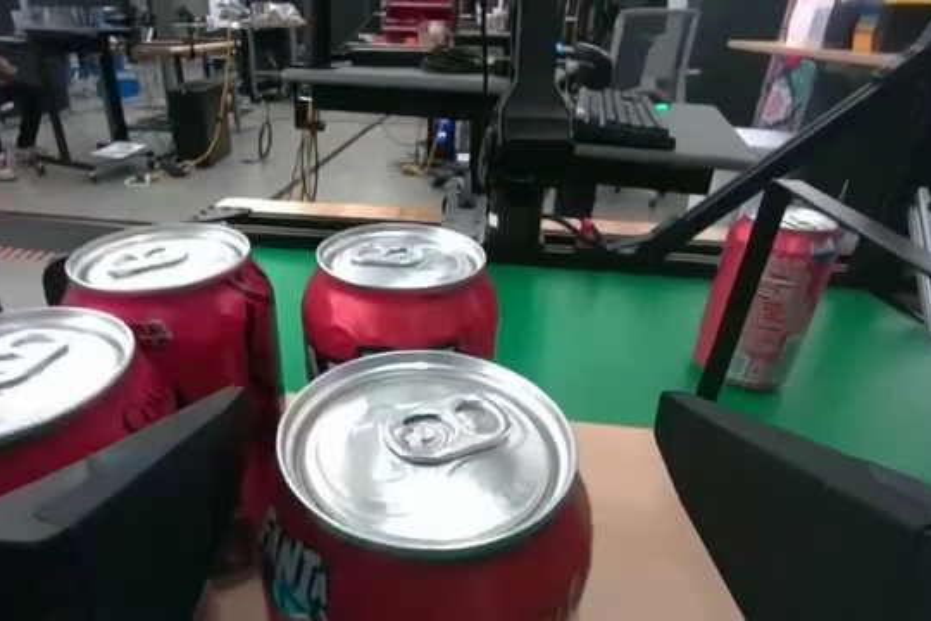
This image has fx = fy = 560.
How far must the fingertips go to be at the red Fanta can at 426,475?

1.9 cm

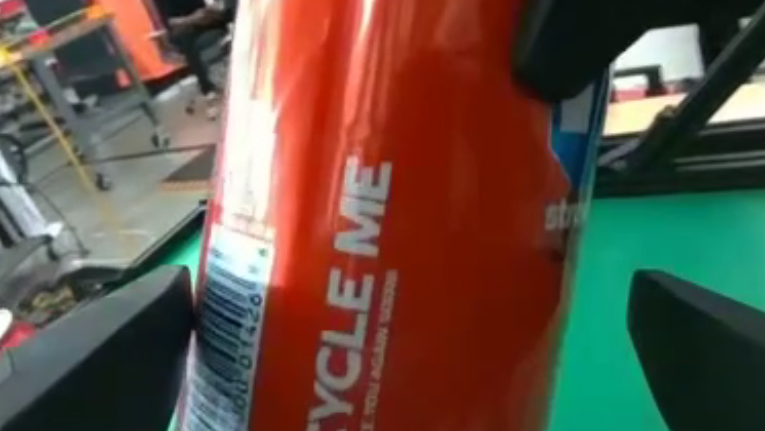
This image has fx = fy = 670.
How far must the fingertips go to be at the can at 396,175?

3.1 cm

